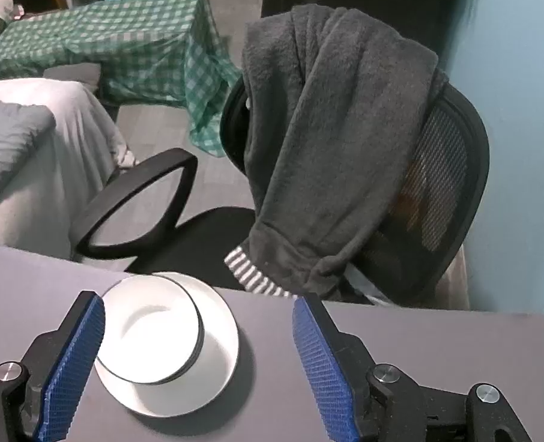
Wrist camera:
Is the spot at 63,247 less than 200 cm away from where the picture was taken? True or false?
true

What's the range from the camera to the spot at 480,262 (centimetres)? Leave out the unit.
72.6

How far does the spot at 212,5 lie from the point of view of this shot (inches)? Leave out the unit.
79.5

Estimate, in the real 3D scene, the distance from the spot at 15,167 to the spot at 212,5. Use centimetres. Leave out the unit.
174.7

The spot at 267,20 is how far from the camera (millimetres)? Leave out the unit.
473

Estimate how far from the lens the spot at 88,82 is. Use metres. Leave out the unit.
1.298

